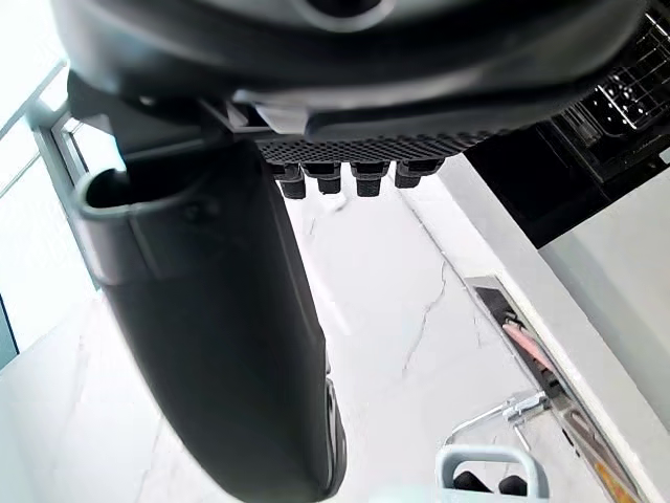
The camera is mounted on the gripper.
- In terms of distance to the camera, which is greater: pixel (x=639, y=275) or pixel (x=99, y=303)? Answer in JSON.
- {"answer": "pixel (x=99, y=303)"}
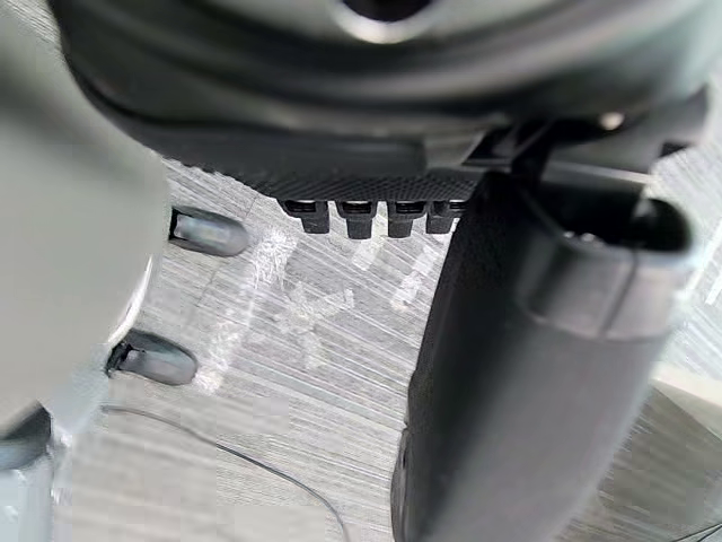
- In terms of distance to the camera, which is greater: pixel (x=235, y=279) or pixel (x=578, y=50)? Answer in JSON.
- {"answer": "pixel (x=235, y=279)"}
